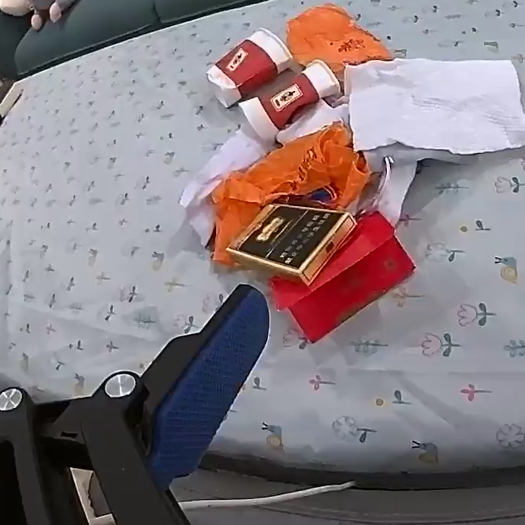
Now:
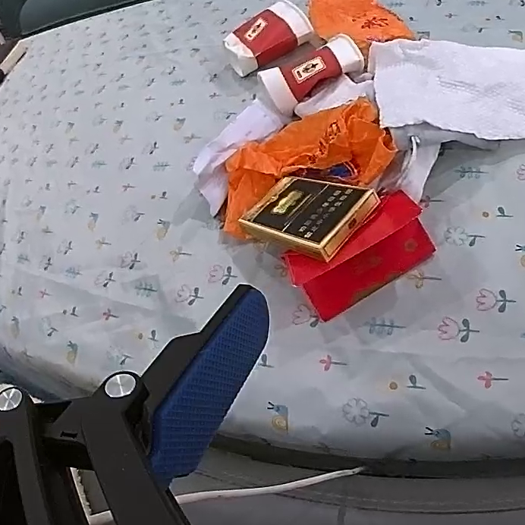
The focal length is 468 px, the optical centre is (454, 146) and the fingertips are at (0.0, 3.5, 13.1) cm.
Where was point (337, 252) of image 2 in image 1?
[317, 276]
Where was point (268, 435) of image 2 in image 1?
[264, 454]
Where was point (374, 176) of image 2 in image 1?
[351, 199]
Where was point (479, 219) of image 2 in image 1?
[458, 234]
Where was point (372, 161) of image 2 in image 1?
[347, 184]
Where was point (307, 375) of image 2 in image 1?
[298, 396]
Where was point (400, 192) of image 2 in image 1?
[376, 213]
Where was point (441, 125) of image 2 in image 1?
[414, 144]
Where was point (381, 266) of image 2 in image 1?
[363, 287]
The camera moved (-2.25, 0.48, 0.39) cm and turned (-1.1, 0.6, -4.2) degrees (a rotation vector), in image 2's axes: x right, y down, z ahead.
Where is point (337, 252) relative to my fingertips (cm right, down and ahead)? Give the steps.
Same point in image 1: (317, 276)
Lens distortion: too large to triangulate
Depth ≈ 26.7 cm
Right of the camera ≈ -7.0 cm
Down from the camera ≈ 6.3 cm
Offset = (right, down, depth) - fingertips = (-7.0, 6.3, 26.7) - (0.0, 3.5, 13.1) = (-7.0, 2.8, 13.6) cm
Between the fingers? no
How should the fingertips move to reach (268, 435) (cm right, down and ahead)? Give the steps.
Same point in image 1: (264, 454)
Lens distortion: too large to triangulate
Depth ≈ 23.0 cm
Right of the camera ≈ -11.4 cm
Down from the camera ≈ 17.7 cm
Offset = (right, down, depth) - fingertips = (-11.4, 17.7, 23.0) - (0.0, 3.5, 13.1) = (-11.4, 14.2, 9.9) cm
Between the fingers? no
